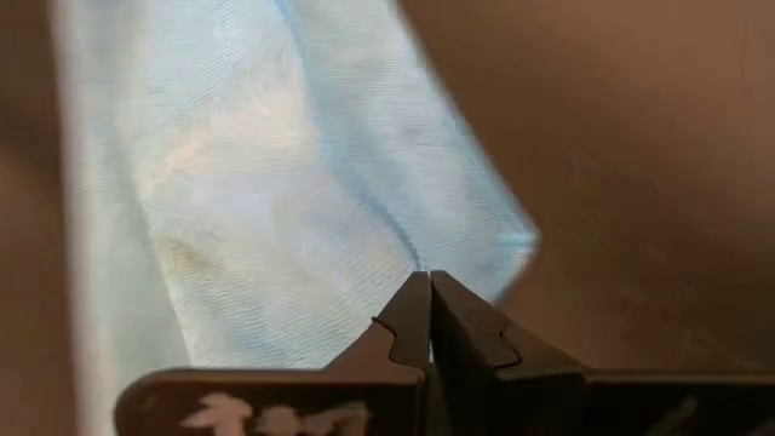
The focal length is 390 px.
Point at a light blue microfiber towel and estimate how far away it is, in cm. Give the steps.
Pixel: (206, 199)
Endpoints: (74, 217), (506, 191)
Size in pixels = √((506 - 74)² + (217 - 191)²) = 433 px
Real size ≈ 21.0 cm
Distance from the camera = focal length × real size / size in pixels = 390 × 21.0 / 433 = 18.9 cm
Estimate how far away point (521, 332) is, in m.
0.069
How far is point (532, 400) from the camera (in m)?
0.046
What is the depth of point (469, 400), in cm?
6.9
